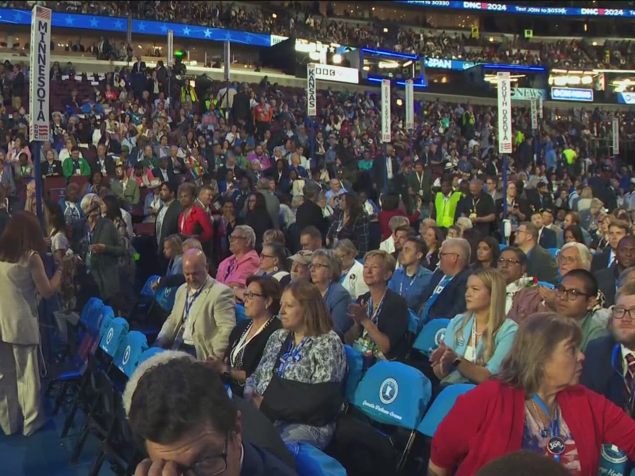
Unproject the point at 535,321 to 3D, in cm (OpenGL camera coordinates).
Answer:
(74, -28, -260)

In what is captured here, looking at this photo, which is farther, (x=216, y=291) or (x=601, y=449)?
(x=216, y=291)

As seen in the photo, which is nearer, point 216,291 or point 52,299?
point 216,291

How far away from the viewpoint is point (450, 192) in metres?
11.8

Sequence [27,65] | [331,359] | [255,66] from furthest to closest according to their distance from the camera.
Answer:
[255,66] → [27,65] → [331,359]

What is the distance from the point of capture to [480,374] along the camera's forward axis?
12.2ft

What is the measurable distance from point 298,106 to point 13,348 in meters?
20.8

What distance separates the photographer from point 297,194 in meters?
13.5

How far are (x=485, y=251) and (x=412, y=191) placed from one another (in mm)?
6704

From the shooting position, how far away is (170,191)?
1035 cm

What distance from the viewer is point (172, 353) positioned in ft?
7.56

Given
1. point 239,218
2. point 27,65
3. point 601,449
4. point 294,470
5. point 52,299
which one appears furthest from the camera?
point 27,65

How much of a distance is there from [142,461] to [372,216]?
356 inches

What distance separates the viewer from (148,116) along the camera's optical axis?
18566 mm

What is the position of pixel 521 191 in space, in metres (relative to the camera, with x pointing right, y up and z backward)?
(3.33, 0.77, -12.59)

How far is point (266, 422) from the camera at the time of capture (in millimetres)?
2700

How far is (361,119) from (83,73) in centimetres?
919

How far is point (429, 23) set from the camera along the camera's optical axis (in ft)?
155

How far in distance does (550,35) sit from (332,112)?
29351mm

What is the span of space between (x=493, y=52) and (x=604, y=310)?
4190 cm

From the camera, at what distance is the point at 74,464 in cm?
514

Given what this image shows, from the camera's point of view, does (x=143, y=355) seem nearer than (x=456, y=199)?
Yes

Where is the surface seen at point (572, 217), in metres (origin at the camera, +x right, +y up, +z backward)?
(2.92, 0.24, -8.81)
